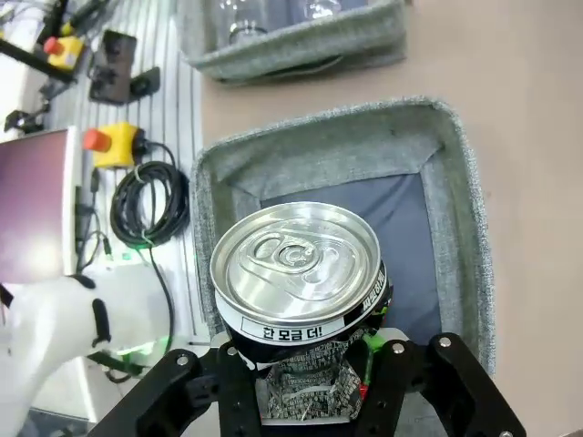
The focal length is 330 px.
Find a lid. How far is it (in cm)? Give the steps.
Location: (298, 263)
Edges: (211, 275), (379, 251)
Apparent size = √((379 - 211)² + (275 - 251)²) = 170 px
Real size ≈ 5.7 cm
Distance from the camera = focal length · real size / apparent size = 330 · 5.7 / 170 = 11.1 cm
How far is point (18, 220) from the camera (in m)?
0.535
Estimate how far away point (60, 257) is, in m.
0.539
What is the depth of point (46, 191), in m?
0.547
